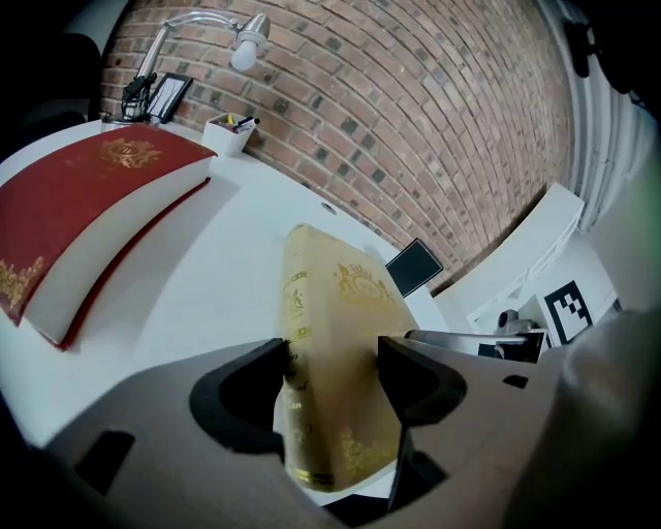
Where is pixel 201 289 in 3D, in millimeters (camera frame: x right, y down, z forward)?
(-109, 22, 110)

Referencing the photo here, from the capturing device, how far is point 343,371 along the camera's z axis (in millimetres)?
78

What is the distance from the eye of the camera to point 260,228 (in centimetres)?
20.8

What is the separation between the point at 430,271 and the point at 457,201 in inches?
21.02

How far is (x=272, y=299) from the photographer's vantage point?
0.15 metres

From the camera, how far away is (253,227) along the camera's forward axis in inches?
7.84

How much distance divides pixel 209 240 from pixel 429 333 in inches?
9.15

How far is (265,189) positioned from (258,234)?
15.2cm

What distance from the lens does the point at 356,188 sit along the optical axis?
49.7 centimetres

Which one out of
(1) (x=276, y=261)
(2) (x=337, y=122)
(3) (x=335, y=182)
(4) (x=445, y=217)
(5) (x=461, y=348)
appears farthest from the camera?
(4) (x=445, y=217)

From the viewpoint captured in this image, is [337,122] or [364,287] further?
[337,122]

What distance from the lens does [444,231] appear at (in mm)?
670

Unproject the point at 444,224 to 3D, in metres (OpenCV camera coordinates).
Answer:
(0.546, -0.187, 0.637)

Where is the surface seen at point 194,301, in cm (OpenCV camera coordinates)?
(-10.9, 3.0, 10.1)

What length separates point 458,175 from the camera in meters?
0.47

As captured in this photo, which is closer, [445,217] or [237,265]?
[237,265]

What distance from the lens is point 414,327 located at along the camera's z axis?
0.14 meters

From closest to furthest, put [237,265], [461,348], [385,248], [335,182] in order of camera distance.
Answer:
[461,348]
[237,265]
[335,182]
[385,248]

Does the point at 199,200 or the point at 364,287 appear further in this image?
the point at 199,200

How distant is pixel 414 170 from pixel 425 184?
75mm

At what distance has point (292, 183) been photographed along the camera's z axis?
1.361 ft

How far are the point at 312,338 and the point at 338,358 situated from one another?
0.02 metres

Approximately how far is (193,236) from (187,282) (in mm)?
57
